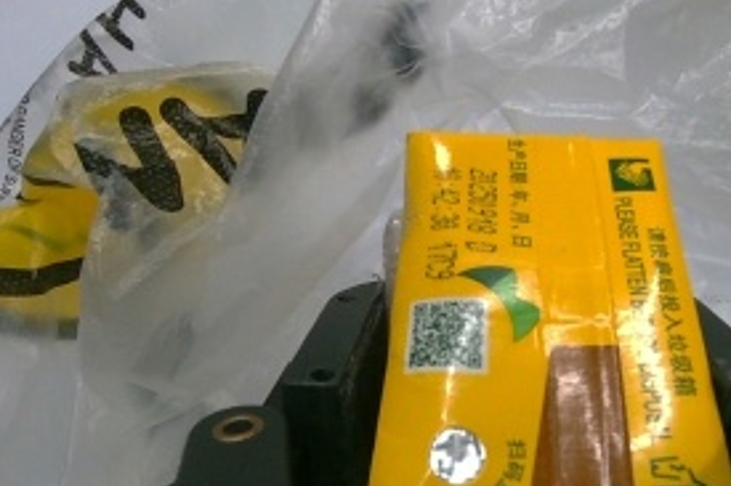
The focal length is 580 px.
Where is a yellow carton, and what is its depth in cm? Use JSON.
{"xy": [554, 468], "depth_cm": 7.1}
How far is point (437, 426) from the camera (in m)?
0.073
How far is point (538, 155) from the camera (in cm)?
9.5
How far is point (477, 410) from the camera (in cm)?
7.4
